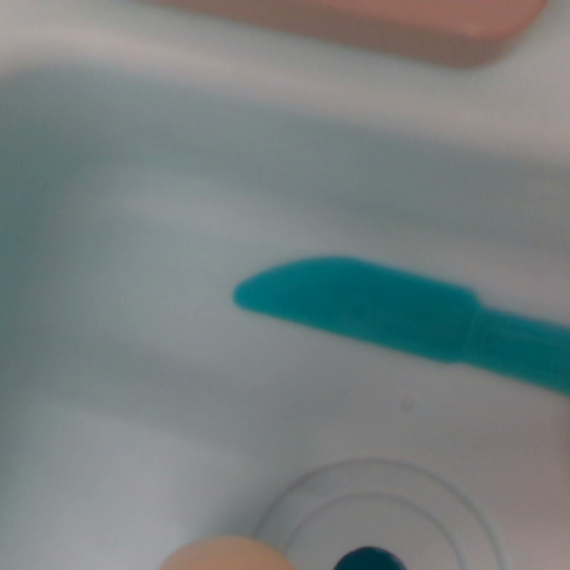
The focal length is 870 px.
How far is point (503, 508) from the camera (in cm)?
19.6
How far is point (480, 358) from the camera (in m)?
0.195
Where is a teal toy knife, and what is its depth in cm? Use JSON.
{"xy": [351, 298], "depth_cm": 19.6}
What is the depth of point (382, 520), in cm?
19.7
